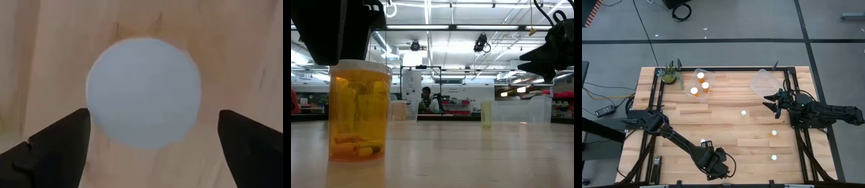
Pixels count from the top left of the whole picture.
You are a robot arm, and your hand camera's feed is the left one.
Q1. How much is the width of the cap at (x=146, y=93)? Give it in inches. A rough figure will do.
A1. Looks like 2 inches.

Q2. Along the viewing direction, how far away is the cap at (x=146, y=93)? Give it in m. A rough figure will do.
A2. That's 0.10 meters.

